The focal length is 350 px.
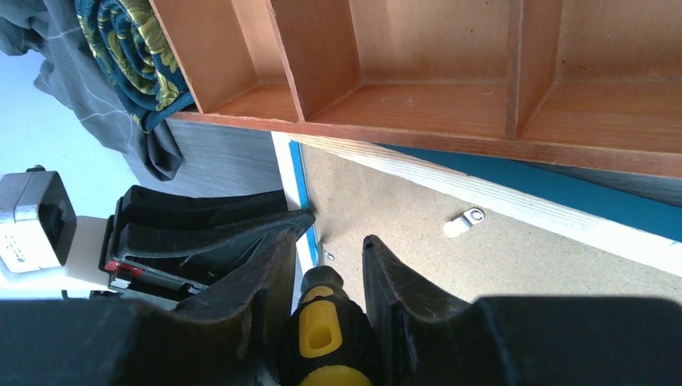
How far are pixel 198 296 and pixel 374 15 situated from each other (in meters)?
0.131

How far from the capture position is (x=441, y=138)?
0.367ft

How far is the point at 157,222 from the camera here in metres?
0.236

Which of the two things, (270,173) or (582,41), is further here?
(270,173)

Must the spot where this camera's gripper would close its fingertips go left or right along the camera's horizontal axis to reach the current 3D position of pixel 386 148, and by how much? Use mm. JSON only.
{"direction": "right", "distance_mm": 29}

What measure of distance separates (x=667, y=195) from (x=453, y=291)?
0.116 metres

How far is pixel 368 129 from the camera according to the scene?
0.129 meters

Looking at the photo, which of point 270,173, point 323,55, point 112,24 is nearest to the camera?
point 323,55

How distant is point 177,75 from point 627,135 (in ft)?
0.665

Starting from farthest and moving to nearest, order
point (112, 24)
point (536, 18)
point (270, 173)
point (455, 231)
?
point (270, 173)
point (112, 24)
point (455, 231)
point (536, 18)

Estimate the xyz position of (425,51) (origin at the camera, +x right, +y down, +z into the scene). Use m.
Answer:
(0.037, -0.061, 0.144)

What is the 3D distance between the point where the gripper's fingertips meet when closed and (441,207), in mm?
66

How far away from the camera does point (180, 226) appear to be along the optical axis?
243 millimetres

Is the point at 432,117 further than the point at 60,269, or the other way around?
the point at 60,269

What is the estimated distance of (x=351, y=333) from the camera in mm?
93

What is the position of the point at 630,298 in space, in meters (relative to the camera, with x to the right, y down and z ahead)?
(0.029, 0.010, 0.034)

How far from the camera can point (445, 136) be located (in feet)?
0.363

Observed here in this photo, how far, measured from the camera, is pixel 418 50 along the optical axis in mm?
146

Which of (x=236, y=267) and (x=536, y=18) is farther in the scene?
(x=236, y=267)

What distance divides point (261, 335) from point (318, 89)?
0.103m

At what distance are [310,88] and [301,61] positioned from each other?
11 mm

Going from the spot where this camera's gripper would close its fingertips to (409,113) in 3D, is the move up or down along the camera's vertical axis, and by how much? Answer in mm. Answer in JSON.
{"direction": "up", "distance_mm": 49}

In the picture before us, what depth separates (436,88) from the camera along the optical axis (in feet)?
0.474

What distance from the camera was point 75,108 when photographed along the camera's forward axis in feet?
1.274

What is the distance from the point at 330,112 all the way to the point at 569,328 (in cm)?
13.2

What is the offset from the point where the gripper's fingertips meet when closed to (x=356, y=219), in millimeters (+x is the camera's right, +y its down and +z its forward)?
(16, -4, 82)

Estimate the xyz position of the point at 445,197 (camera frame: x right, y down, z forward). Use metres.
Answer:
(0.054, 0.000, 0.175)
